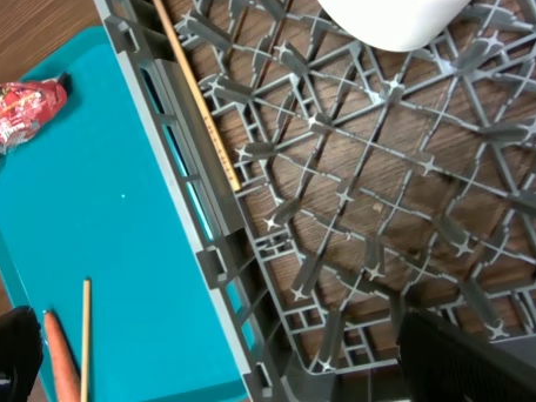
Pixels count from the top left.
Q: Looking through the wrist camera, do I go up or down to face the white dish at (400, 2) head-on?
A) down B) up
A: B
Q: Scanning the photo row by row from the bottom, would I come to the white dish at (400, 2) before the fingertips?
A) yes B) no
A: B
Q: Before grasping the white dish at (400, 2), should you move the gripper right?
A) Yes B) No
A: A
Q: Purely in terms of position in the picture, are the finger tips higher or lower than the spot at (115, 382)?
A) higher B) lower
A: A
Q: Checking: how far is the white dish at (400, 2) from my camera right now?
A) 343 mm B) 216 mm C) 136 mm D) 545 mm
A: B
